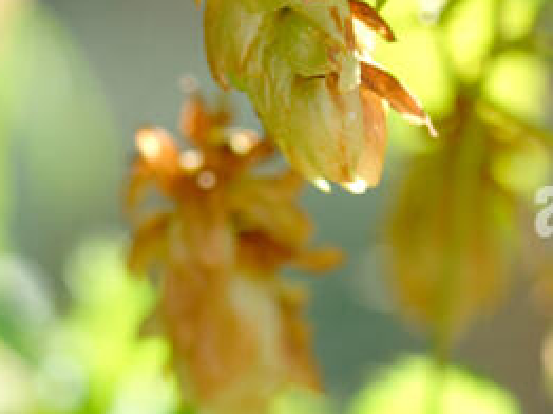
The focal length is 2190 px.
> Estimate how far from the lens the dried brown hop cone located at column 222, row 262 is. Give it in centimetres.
Somewhere near 31 cm.
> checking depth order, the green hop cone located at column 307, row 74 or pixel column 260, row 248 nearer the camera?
Pretty sure it's the green hop cone located at column 307, row 74.
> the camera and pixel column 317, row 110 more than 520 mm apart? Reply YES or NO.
NO
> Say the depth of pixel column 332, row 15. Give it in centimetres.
The camera is 24 cm from pixel column 332, row 15.
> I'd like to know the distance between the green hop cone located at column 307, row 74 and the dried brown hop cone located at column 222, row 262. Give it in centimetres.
8 cm
